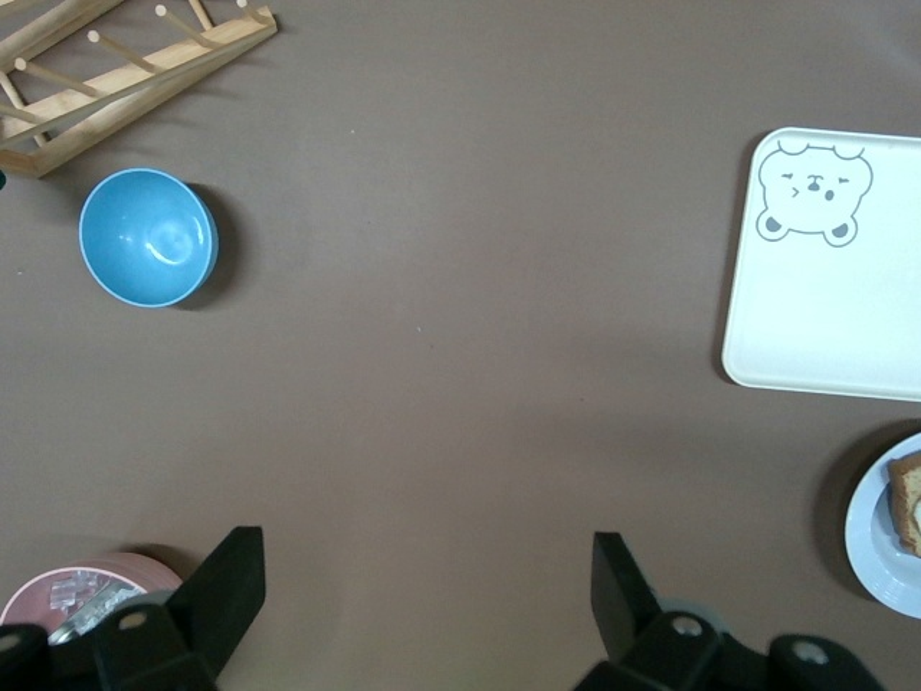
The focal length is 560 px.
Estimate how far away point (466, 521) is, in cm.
63.6
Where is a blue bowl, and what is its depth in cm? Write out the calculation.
Location: (148, 233)
Edges: (100, 284), (192, 191)
Size in pixels = sqrt((192 - 100)**2 + (284 - 191)**2) = 131 px
Physical size ~ 13.3 cm
Distance = focal length * physical size / size in pixels = 560 * 13.3 / 131 = 56.9 cm
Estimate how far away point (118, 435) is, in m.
0.63
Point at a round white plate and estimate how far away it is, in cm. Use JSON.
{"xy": [887, 569], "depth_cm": 61.0}
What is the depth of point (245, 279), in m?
0.60
